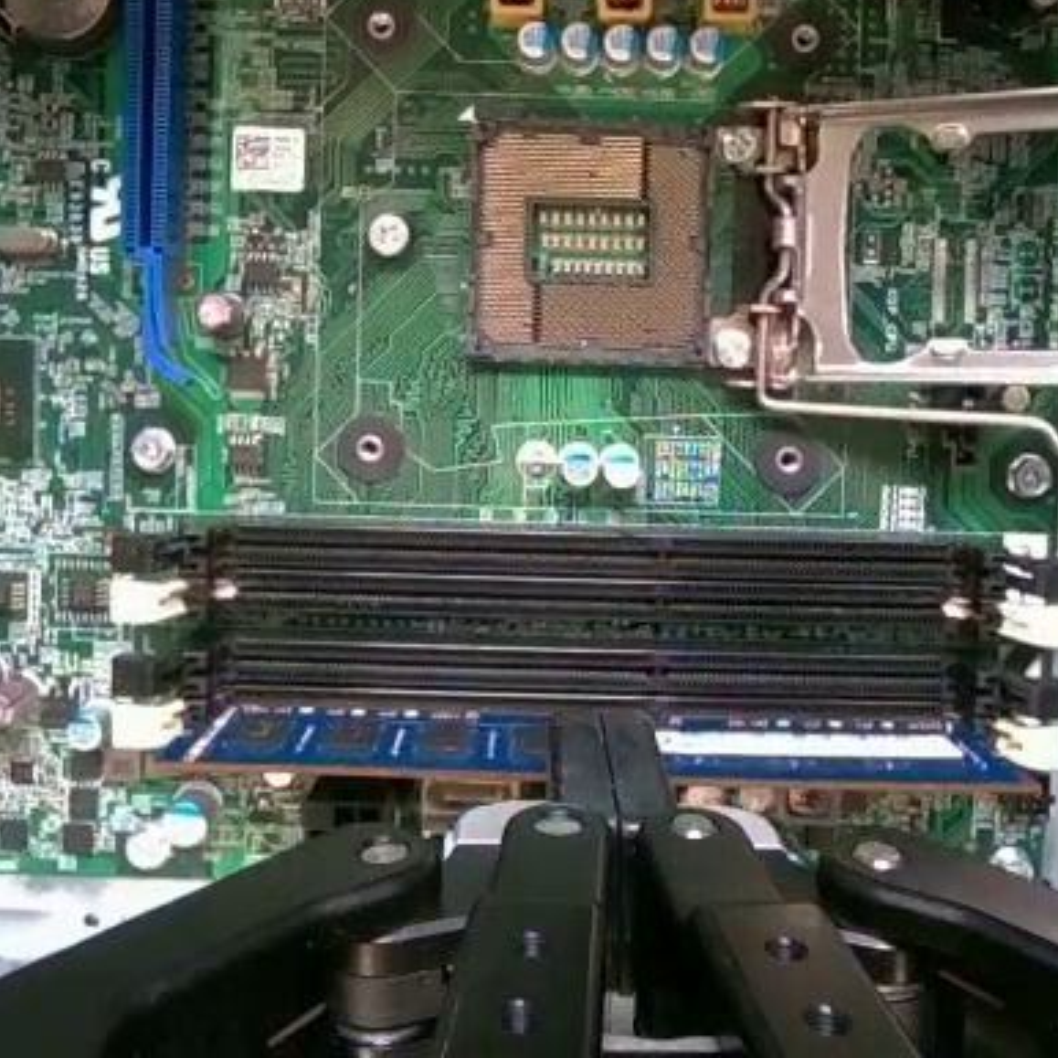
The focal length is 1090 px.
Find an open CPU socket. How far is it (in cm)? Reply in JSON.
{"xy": [593, 237], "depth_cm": 19.2}
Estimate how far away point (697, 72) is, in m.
0.191
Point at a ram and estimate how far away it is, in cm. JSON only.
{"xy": [363, 744], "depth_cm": 17.9}
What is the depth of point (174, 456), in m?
0.195
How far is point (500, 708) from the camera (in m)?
0.191
